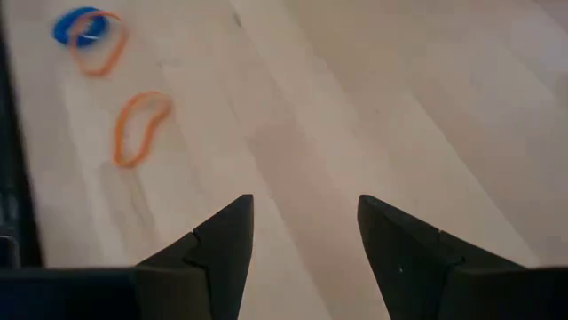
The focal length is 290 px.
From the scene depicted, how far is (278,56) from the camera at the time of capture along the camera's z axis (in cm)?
26.5

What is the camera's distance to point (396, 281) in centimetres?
8.0

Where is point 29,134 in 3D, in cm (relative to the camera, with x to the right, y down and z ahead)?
(-24.0, -2.3, 27.1)

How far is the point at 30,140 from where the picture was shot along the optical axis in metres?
0.27

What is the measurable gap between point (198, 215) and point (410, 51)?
8.96 inches

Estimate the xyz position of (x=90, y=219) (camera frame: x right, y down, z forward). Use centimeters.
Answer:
(-15.8, 5.0, 23.6)

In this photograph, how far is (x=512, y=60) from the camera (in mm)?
238

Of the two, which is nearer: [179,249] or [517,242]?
[179,249]

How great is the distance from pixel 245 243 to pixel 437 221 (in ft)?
0.56

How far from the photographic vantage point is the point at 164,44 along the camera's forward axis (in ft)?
0.94

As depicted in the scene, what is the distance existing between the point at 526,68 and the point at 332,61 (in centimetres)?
15.8

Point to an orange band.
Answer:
[138,127]

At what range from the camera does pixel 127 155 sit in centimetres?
25.0

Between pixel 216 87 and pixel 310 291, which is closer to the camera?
pixel 310 291

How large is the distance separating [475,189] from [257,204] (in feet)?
0.53

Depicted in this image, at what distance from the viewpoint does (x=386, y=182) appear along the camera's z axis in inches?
8.56

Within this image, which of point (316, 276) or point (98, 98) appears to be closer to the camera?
point (316, 276)

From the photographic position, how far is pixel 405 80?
0.24m
